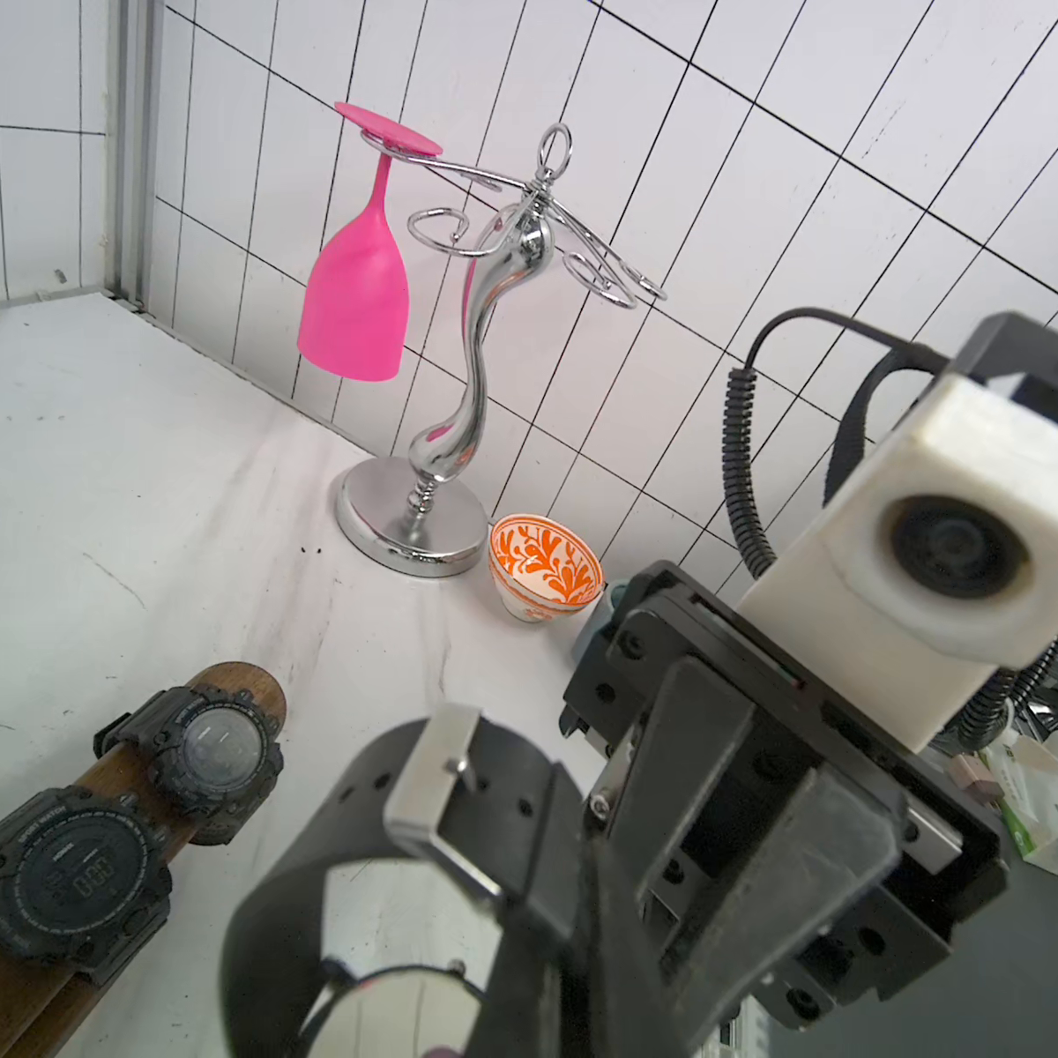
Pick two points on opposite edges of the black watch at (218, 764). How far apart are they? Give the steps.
Actual size ≈ 7.4 cm
Edge pixels: (148, 701), (260, 803)
Size in the image = √((260 − 148)² + (803 − 701)²) = 151 px
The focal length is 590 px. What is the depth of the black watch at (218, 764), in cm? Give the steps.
Depth = focal length × actual size ÷ size in the image = 590 × 7.4 ÷ 151 = 28.9 cm
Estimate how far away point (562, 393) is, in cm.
63.4
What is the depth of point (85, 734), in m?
0.342
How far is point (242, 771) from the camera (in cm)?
29.1
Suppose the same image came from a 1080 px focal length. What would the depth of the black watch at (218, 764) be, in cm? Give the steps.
Depth = focal length × actual size ÷ size in the image = 1080 × 7.4 ÷ 151 = 52.9 cm
